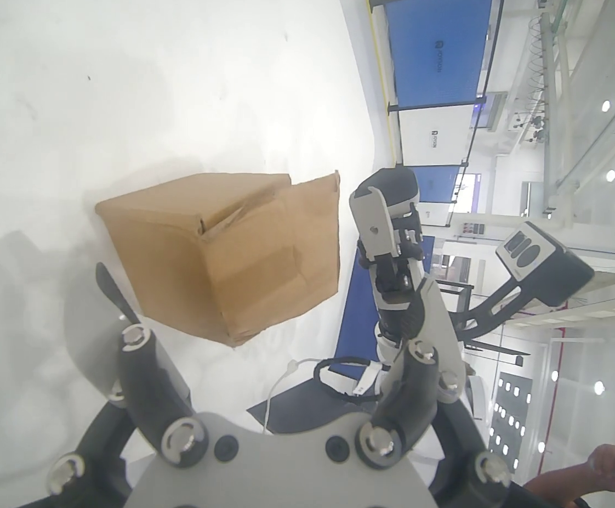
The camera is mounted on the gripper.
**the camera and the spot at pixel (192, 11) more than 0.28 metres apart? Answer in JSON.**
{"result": false}

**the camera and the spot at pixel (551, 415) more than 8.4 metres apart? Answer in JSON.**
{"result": false}

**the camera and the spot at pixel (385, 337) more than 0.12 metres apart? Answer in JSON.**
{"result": true}

